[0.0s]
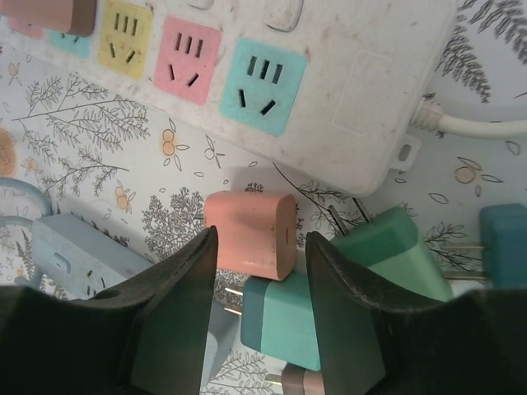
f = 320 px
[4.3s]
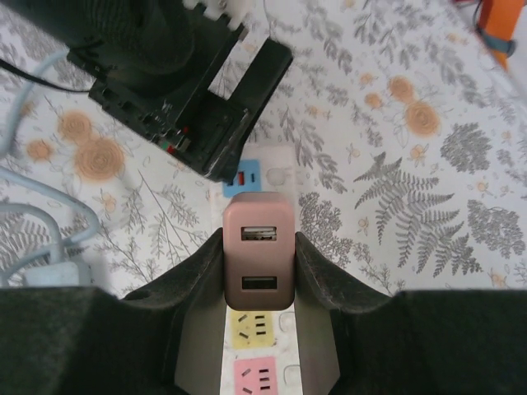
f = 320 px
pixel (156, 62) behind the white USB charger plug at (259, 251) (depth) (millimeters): 54
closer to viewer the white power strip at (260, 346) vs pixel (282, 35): white power strip at (260, 346)
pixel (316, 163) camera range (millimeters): 334
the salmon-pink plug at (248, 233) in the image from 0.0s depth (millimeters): 159
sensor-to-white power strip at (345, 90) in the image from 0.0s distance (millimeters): 124
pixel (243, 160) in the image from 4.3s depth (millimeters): 294
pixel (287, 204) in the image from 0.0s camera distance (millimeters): 163
